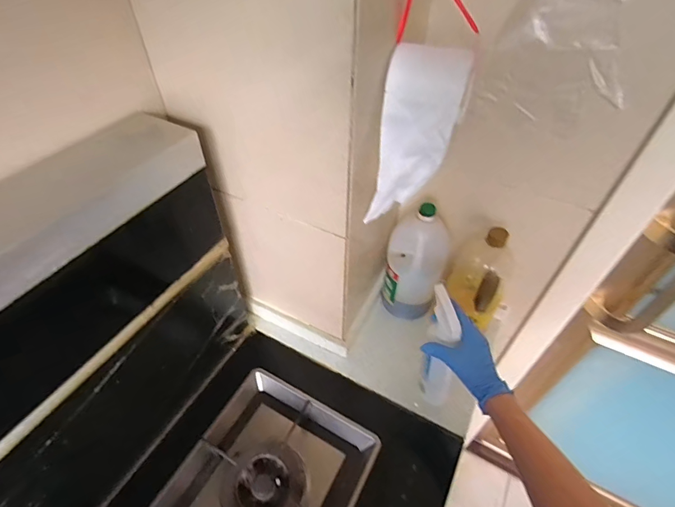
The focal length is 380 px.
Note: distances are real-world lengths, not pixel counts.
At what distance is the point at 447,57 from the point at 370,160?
0.15 metres

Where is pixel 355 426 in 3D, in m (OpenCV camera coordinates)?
(0.034, 0.321, 0.703)

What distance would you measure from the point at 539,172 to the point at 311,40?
0.47 metres

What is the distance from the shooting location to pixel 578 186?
64.2 cm

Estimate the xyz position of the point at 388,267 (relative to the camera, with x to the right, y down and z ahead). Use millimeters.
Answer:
(107, 30, 801)

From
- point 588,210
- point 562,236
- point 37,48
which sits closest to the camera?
point 37,48

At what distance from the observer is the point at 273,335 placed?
841mm

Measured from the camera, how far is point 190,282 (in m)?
0.60

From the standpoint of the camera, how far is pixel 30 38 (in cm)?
45.4

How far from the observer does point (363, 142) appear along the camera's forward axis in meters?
0.51

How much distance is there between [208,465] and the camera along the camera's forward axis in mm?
690

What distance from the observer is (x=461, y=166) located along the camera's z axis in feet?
2.49

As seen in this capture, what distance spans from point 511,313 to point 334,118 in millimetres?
659

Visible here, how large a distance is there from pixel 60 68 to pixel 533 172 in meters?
0.74

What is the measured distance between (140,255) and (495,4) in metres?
0.91

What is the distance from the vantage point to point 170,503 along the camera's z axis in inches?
25.13

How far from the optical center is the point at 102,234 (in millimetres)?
440

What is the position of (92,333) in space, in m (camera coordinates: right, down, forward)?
(-0.567, 0.186, 0.876)

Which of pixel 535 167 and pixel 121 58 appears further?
pixel 535 167

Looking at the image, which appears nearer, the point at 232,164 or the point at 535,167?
the point at 232,164

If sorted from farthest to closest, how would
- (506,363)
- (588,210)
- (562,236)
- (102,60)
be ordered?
(506,363) → (562,236) → (588,210) → (102,60)

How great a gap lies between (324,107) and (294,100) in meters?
0.05

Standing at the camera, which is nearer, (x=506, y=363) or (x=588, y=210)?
(x=588, y=210)
